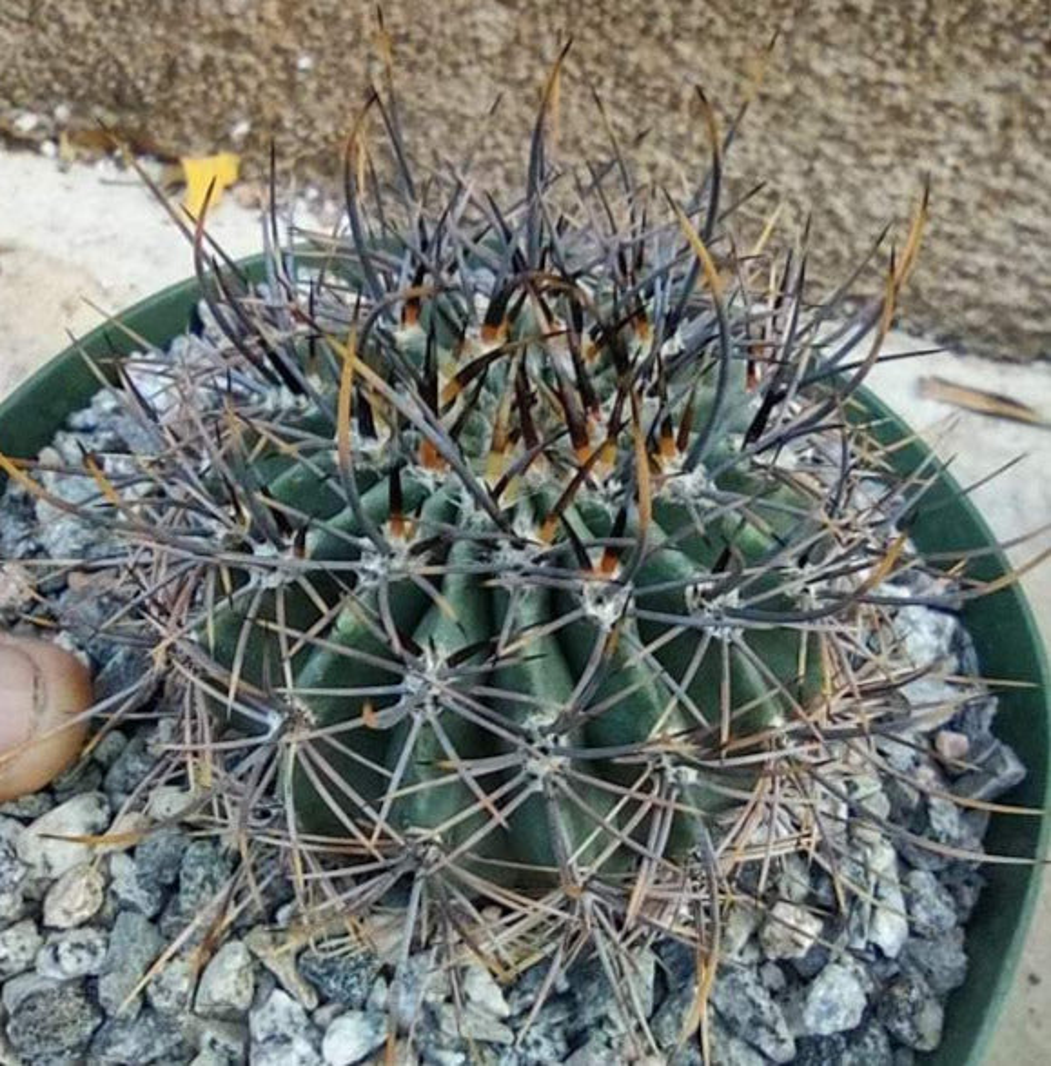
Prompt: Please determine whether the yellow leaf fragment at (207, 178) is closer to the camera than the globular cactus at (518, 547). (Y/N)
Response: N.

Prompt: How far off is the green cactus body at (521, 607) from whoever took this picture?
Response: About 27.2 cm.

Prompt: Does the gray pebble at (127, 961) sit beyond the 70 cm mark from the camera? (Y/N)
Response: N.

